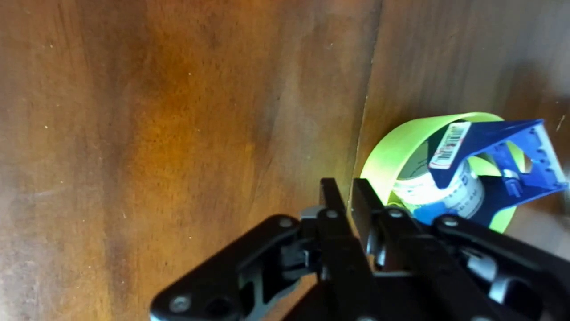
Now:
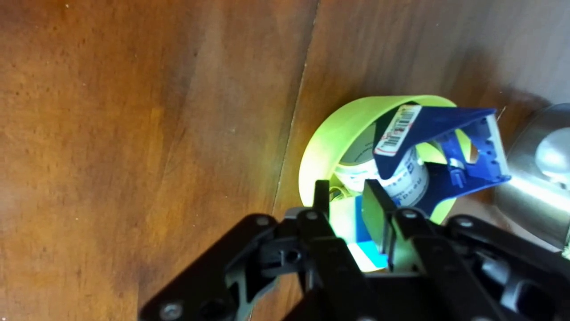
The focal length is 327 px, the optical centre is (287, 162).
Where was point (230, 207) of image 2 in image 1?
hidden
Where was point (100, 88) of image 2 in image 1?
[209, 132]
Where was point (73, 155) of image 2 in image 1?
[189, 185]
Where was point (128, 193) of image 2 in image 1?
[228, 215]
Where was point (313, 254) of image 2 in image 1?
on the gripper
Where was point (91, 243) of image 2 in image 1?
[199, 258]
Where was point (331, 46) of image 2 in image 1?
[388, 79]
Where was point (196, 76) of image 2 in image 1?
[279, 115]
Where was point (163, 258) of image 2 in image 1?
hidden
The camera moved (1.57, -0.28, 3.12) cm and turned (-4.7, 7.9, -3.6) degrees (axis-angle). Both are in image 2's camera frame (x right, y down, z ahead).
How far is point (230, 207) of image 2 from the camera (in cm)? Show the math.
Match in image 1: hidden, so can't triangulate
Depth ≈ 20.3 cm
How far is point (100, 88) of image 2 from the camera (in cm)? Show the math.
Match in image 1: (209, 132)
Lens distortion: small
Without the rotation = (209, 132) rotated by (4.7, -7.9, 3.6) degrees = (161, 96)
Shift in x = 161 - 100 = 61 px
Pixels from centre = 161 - 287 = -126 px
Depth = (focal length * move right - pixels from centre * move ahead) / shift = (327 * 1.57 - (-126) * 3.12) / 61 = (513.39 - (-393.12)) / 61 = 906.51 / 61 = 14.9 cm
